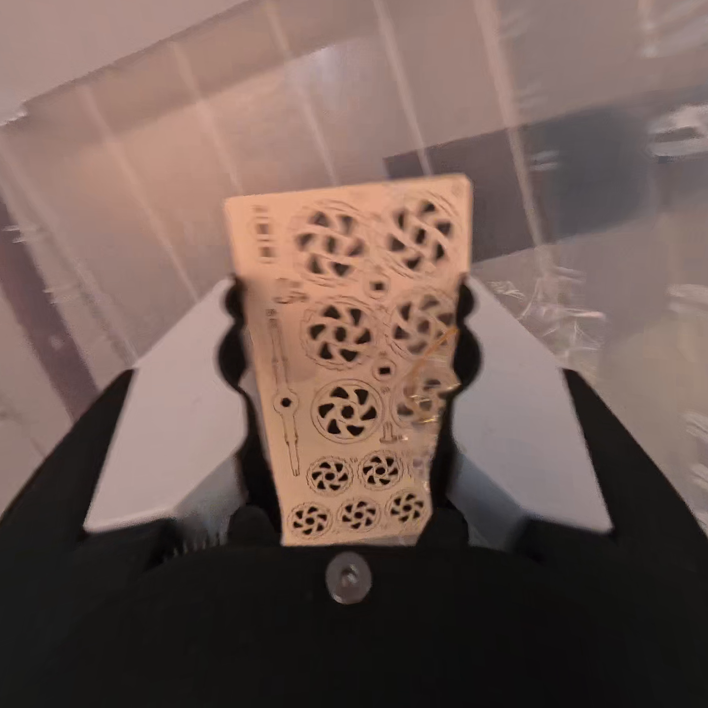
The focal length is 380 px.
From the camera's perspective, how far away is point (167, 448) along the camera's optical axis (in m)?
0.072

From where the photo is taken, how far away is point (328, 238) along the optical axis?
11.9 centimetres

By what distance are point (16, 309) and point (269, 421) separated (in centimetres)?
10.8

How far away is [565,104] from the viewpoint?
115 mm

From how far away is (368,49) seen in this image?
0.396 feet

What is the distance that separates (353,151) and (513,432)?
0.367ft

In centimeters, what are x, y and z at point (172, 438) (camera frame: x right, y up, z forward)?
(-3.5, -1.6, 7.4)

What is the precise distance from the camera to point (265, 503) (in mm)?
158

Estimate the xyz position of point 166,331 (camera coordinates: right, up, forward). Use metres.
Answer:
(-0.077, 0.010, 0.154)

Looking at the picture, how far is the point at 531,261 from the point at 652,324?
4.8 cm

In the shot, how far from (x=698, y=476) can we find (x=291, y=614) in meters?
0.155

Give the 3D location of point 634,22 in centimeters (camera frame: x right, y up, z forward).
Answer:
(6.8, 8.1, 8.5)

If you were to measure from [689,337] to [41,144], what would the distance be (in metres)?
0.221

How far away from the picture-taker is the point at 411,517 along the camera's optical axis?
6.38 inches

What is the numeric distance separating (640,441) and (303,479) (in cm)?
13.7

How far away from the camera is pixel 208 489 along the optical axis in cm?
6.7

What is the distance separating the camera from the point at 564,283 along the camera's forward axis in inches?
6.32

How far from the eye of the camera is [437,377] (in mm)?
140
